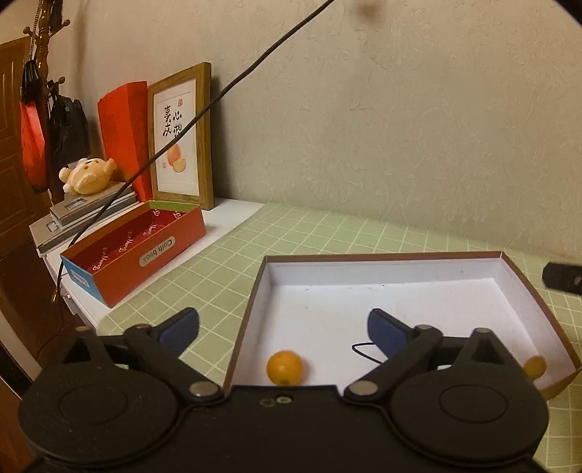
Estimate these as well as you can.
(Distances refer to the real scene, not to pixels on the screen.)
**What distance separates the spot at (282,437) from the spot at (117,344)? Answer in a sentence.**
The spot at (282,437) and the spot at (117,344) sit about 68 mm from each other.

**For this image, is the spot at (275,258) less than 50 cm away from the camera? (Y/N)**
Y.

